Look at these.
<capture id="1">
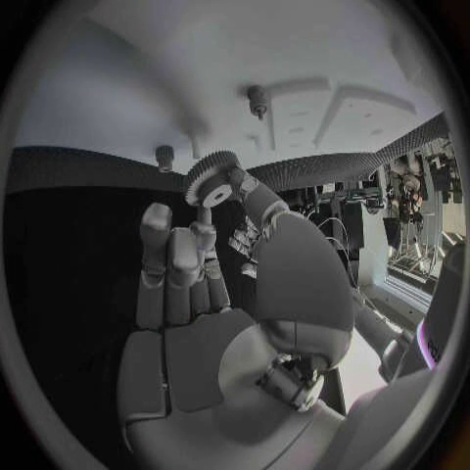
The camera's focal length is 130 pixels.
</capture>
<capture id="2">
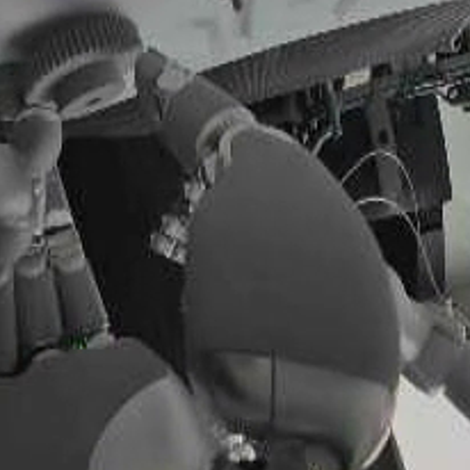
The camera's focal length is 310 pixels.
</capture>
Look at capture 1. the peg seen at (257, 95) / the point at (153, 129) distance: 92 millimeters
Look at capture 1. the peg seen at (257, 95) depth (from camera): 73 millimeters
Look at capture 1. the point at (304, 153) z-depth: 186 millimeters
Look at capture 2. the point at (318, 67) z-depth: 422 millimeters
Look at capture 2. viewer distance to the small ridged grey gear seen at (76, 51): 96 millimeters
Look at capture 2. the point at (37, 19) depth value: 83 millimeters
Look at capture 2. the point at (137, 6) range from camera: 106 millimeters
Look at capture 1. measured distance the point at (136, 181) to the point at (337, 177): 594 millimeters
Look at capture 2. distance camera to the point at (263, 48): 236 millimeters
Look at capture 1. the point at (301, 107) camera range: 82 millimeters
